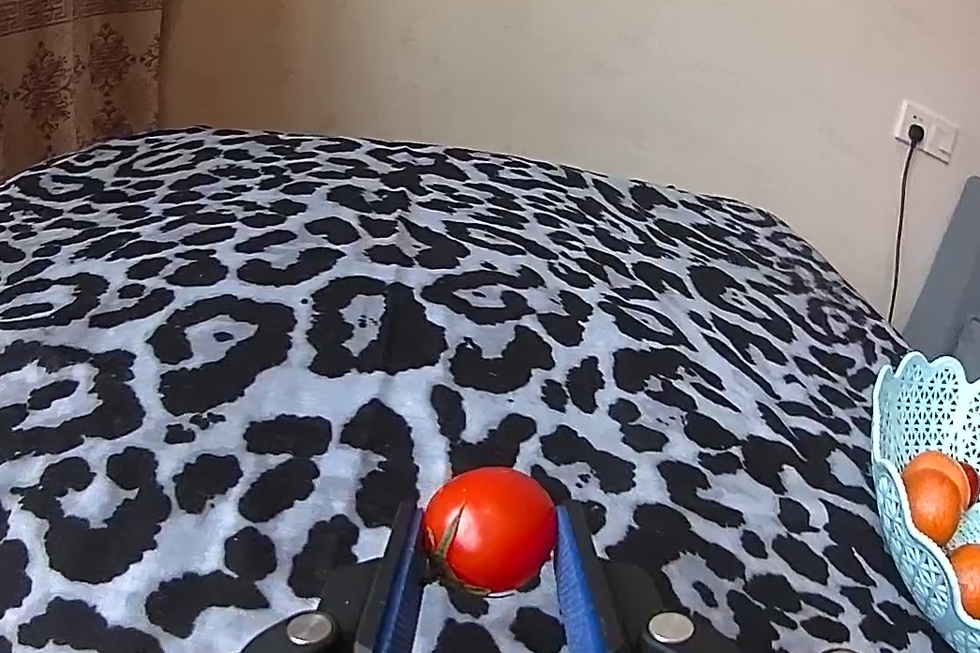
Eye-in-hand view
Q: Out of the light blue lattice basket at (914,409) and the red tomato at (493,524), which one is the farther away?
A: The light blue lattice basket
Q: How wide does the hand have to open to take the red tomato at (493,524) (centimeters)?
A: About 2.6 cm
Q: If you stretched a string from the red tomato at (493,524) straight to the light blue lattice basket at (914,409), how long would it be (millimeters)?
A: About 282 mm
